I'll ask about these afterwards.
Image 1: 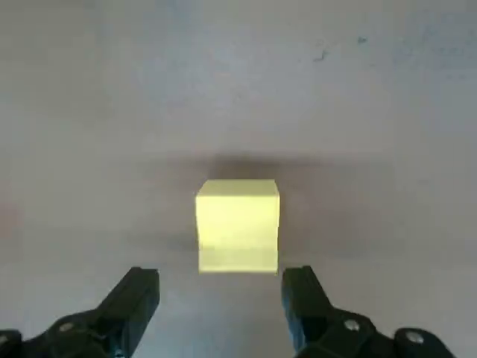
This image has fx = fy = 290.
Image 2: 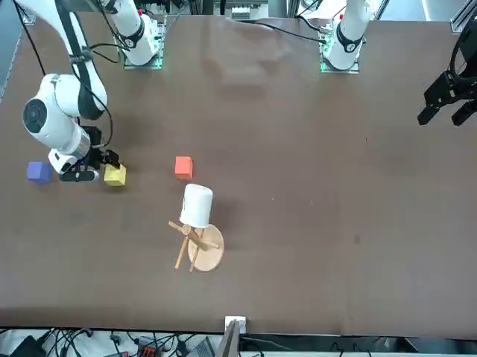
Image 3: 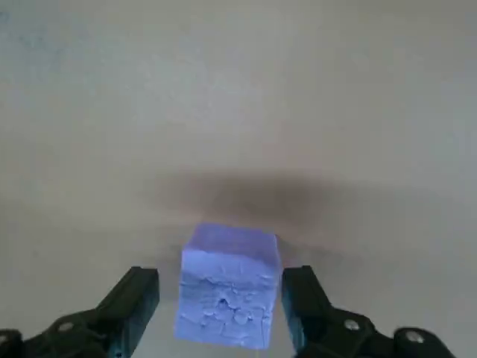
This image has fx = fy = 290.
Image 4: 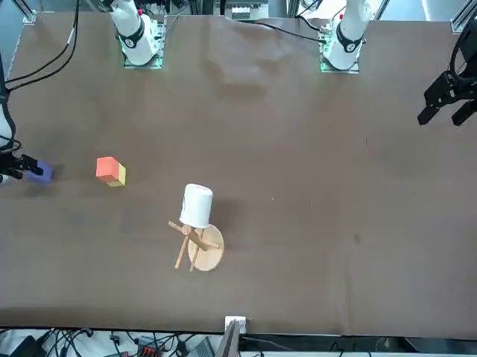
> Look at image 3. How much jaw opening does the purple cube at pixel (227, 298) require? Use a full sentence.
From the image, the width of the purple cube at pixel (227, 298) is estimated at 2.3 inches.
